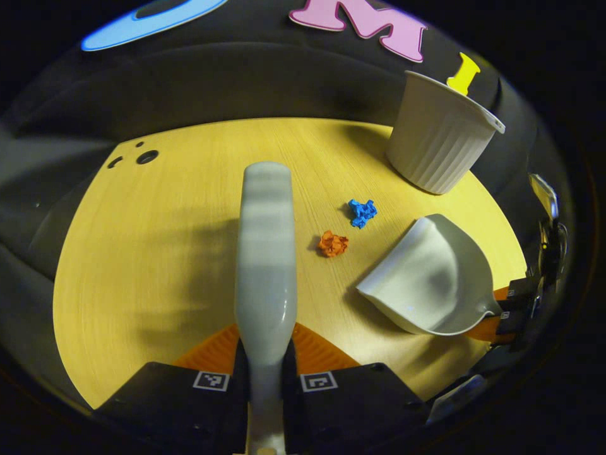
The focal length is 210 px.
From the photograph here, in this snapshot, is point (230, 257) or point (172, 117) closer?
point (230, 257)

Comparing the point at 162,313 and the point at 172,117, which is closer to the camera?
the point at 162,313

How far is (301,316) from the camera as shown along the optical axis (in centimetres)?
18.7

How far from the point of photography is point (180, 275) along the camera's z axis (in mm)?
178

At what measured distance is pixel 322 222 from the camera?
0.850 ft

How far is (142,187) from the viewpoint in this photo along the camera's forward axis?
0.230 m

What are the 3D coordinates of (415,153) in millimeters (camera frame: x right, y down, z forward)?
(209, -147, 302)

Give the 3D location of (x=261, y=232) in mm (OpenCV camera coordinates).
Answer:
(-23, 3, 112)

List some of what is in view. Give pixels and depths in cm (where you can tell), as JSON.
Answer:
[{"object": "yellow table", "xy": [143, 265], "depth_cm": 17.0}, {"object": "orange scrap", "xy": [332, 243], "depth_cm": 23.0}, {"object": "white ribbed garbage bin", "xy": [440, 139]}, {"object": "pale grey broom", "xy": [266, 253], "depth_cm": 10.7}, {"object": "dustpan", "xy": [427, 278]}]

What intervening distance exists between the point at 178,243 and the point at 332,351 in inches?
7.80

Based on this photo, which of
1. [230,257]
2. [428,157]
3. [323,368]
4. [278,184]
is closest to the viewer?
[323,368]

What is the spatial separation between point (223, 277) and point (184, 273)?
43mm

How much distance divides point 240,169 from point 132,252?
206 millimetres

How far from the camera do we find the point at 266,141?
342 millimetres

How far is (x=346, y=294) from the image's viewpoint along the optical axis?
209mm

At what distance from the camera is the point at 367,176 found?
13.26 inches

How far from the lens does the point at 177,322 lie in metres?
0.150

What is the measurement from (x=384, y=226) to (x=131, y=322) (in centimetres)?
34.8
